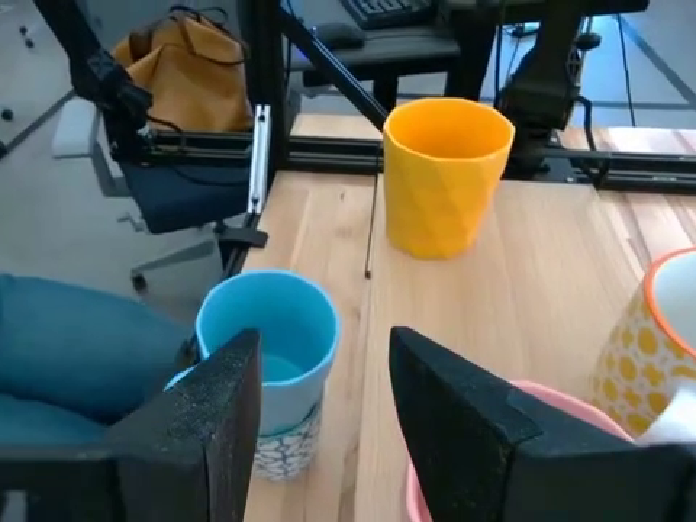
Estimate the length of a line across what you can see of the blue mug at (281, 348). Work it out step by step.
True size ≈ 9.6 cm
Endpoints: (230, 279), (319, 399)
Apparent size = sqrt((319 - 230)^2 + (399 - 279)^2) = 149 px
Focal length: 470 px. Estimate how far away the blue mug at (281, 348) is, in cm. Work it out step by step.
Depth = focal length * true size / apparent size = 470 * 9.6 / 149 = 30.3 cm
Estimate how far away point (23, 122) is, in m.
2.590
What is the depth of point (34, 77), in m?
3.022
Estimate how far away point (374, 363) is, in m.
0.307
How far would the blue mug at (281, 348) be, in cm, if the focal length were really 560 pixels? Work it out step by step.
Depth = focal length * true size / apparent size = 560 * 9.6 / 149 = 36.1 cm
